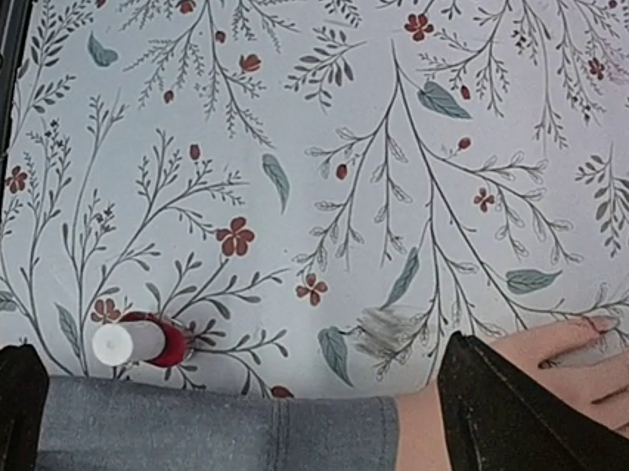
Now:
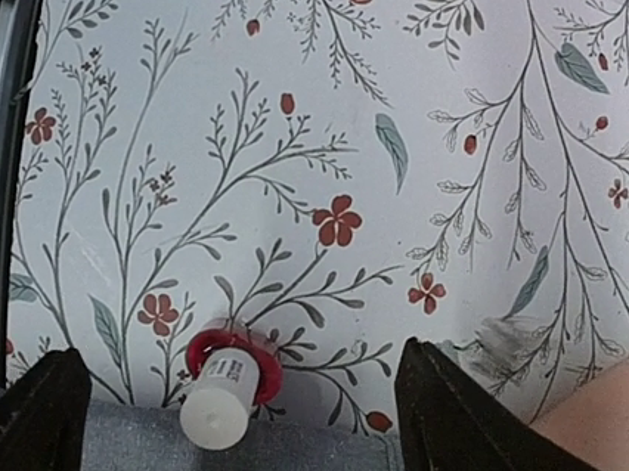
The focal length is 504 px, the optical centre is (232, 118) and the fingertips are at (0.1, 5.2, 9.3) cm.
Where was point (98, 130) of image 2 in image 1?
[58, 180]
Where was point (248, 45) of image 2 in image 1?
[165, 110]
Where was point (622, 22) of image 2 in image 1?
[485, 57]
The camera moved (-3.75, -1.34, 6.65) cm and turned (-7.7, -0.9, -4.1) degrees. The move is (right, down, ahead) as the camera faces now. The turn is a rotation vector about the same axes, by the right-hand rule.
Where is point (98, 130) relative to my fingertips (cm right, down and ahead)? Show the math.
Match in image 1: (58, 180)
Lens distortion: too large to triangulate
Estimated depth ≈ 20.3 cm
Right of the camera = (x − centre x) × depth ÷ focal length = (98 − 232) × 20.3 ÷ 504 = -5.4 cm
Down from the camera = (y − centre y) × depth ÷ focal length = (130 − 118) × 20.3 ÷ 504 = 0.5 cm
From the fingertips = (right, down, depth) − fingertips = (-5.4, 0.5, 20.3) − (0.1, 5.2, 9.3) = (-5.5, -4.7, 11.0) cm
Between the fingers? no
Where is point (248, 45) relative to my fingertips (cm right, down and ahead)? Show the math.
Match in image 1: (165, 110)
Lens distortion: small
Corrected for the turn = (165, 110) rotated by (7.7, 0.9, 4.1) degrees = (175, 37)
Shift in x = 175 − 248 = -73 px
Pixels from centre = 175 − 232 = -57 px
Depth = (focal length × move right − pixels from centre × move ahead) ÷ shift = (504 × (-3.75) − (-57) × 6.65) ÷ (-73) = (-1890 − (-379.05)) ÷ (-73) = -1510.95 ÷ (-73) = 20.7 cm
Right of the camera = (x − centre x) × depth ÷ focal length = (248 − 232) × 20.7 ÷ 504 = 0.7 cm
Down from the camera = (y − centre y) × depth ÷ focal length = (45 − 118) × 20.7 ÷ 504 = -3.0 cm
From the fingertips = (right, down, depth) − fingertips = (0.7, -3.0, 20.7) − (0.1, 5.2, 9.3) = (0.6, -8.2, 11.4) cm
Between the fingers? no
